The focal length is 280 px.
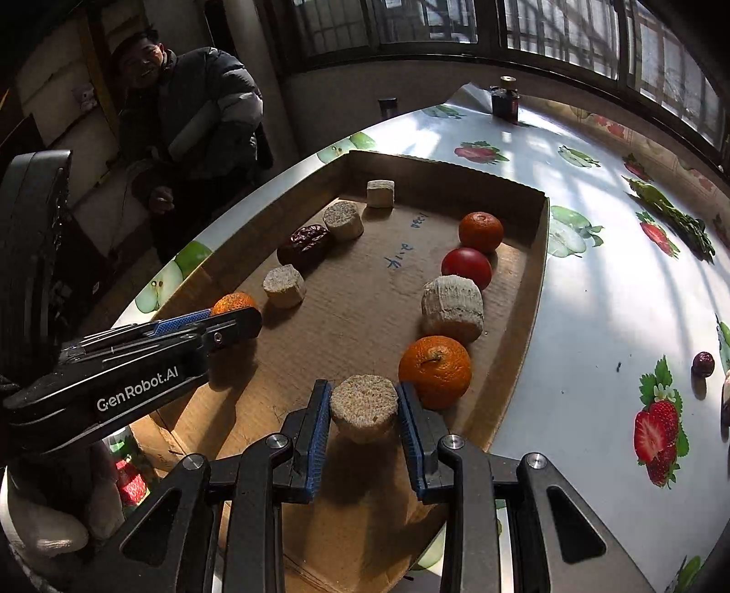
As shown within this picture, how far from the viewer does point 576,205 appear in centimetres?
21.9

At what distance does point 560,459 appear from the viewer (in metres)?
0.105

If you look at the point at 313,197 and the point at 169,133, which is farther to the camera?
the point at 169,133

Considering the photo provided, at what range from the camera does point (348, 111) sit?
1.330 m

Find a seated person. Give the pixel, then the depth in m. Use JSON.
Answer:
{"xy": [183, 123], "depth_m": 0.604}

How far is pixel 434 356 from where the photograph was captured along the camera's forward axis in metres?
0.121

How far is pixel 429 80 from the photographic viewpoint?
93.4 cm

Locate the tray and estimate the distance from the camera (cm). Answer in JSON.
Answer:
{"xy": [525, 315], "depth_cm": 13.0}

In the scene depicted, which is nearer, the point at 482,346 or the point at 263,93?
the point at 482,346

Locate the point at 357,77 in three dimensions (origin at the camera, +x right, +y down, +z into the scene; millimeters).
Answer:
(-18, -1285, 1113)

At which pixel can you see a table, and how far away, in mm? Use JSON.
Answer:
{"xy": [593, 297], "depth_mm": 156}

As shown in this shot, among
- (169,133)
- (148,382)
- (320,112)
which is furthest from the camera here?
(320,112)

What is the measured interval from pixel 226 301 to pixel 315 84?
179.4 cm

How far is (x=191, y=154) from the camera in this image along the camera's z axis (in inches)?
27.25

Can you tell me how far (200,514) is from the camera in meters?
0.048

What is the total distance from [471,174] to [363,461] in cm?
22.9

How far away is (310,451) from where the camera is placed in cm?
7.5

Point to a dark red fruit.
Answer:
(703, 364)

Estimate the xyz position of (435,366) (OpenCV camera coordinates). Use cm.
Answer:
(3.3, 2.3, 11.9)

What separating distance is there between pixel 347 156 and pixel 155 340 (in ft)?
0.842

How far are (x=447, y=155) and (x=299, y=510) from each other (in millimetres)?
390
